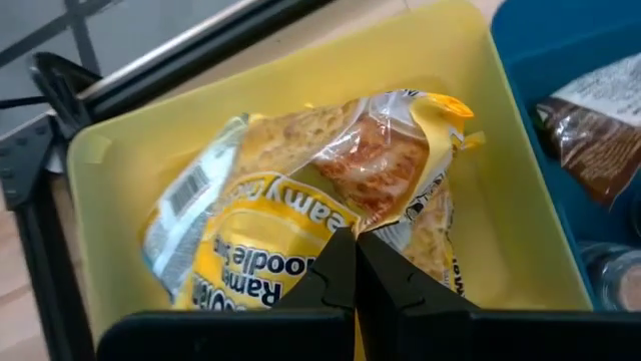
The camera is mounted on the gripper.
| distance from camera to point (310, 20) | 24.9 cm. |
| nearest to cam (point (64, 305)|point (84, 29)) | Point (64, 305). |
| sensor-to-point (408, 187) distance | 11.6 cm. |
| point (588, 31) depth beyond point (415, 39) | 2.8 cm. |
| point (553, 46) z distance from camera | 21.4 cm. |
